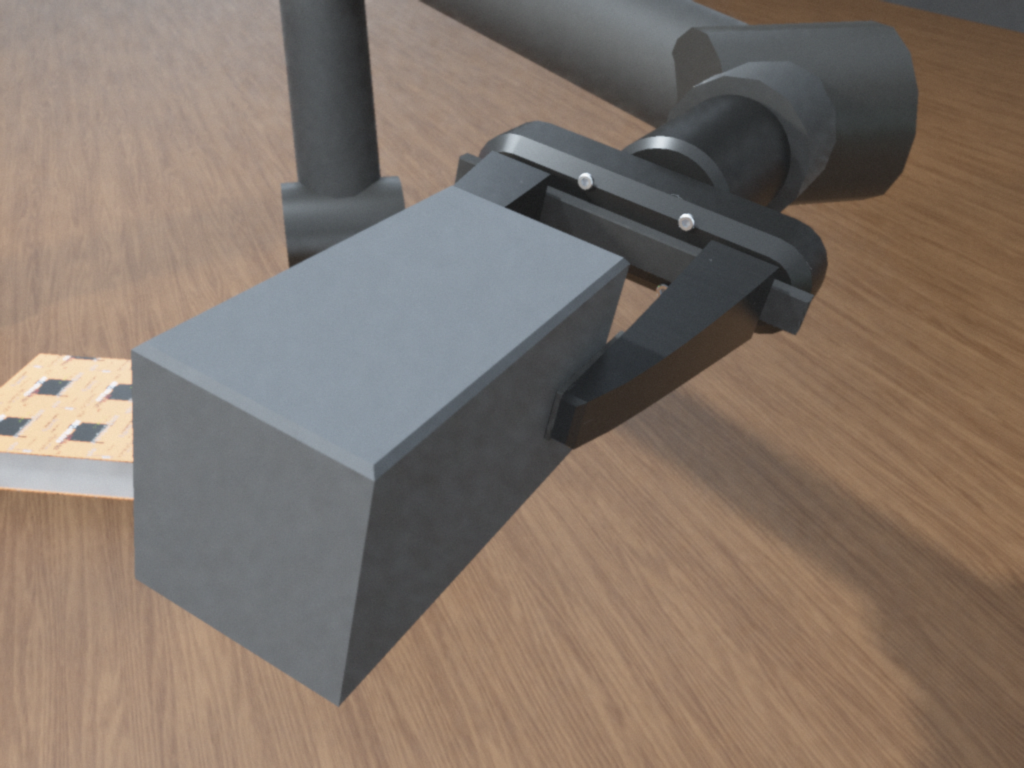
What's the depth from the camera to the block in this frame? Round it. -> roughly 16cm
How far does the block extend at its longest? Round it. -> roughly 11cm
